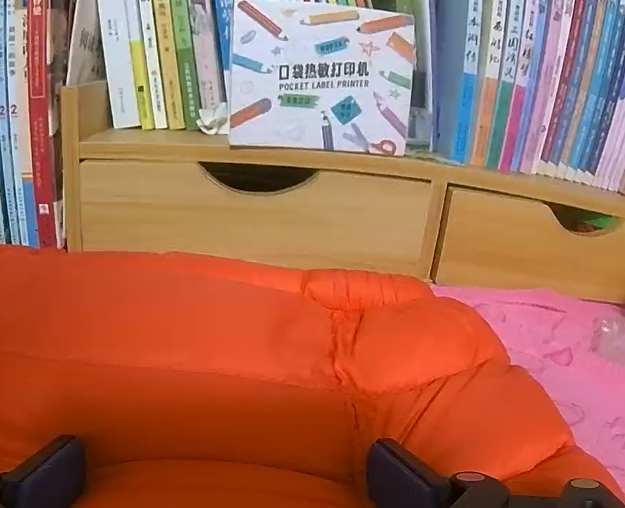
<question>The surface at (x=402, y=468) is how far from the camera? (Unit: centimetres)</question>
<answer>I'd estimate 10.9 centimetres.</answer>
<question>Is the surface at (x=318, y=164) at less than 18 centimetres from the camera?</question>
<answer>No</answer>
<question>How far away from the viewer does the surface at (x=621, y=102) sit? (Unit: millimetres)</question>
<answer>Looks like 379 millimetres.</answer>
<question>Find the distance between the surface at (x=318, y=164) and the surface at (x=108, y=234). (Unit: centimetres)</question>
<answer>Close to 14.1 centimetres.</answer>
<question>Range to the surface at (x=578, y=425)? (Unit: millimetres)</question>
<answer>It's 238 millimetres away.</answer>
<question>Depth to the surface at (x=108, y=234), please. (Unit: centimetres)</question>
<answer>Roughly 32.6 centimetres from the viewpoint.</answer>
